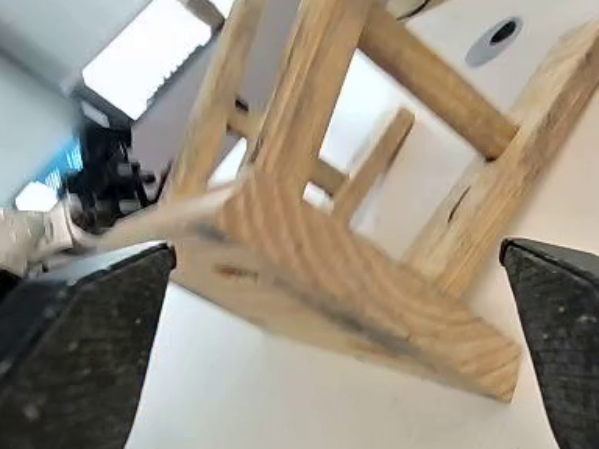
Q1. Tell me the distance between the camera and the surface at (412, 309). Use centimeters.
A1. approximately 16.8 cm

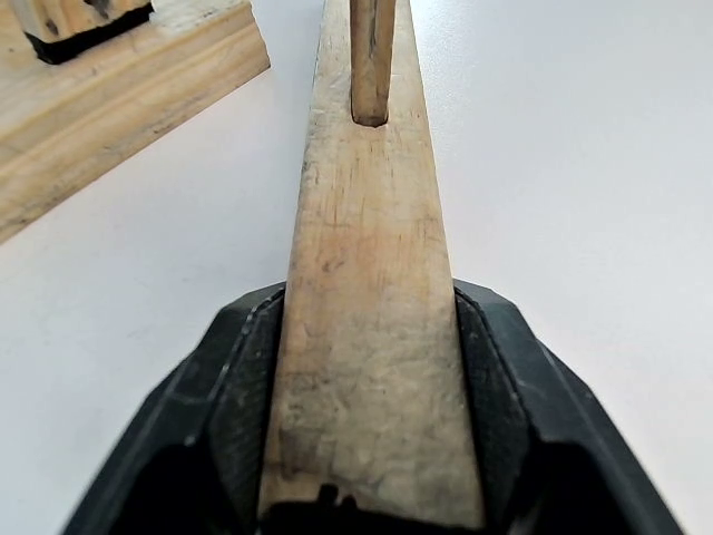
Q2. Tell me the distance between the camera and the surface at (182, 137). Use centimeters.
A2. approximately 16.8 cm

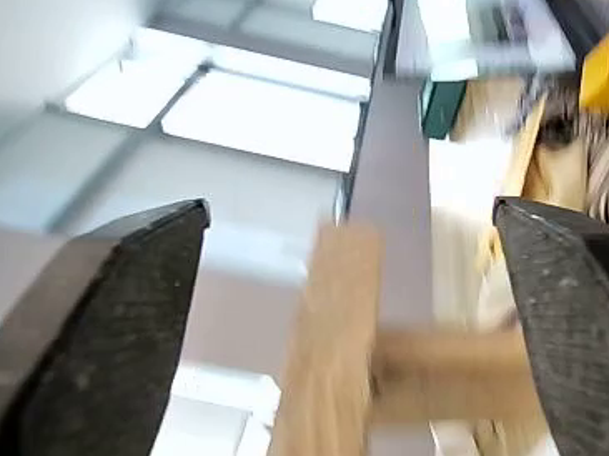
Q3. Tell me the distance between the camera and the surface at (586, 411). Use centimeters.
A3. approximately 6.7 cm

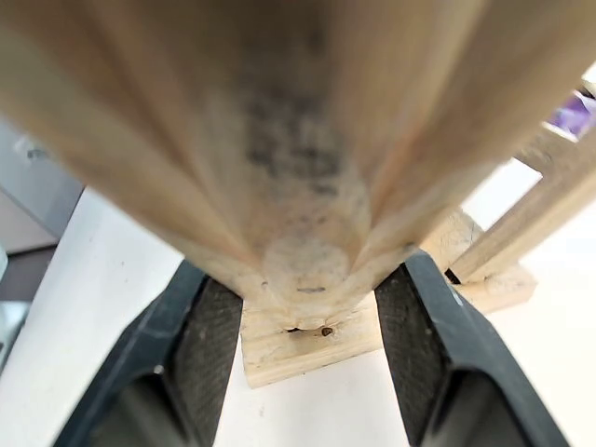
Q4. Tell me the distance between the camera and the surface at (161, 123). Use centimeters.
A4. approximately 4.1 cm

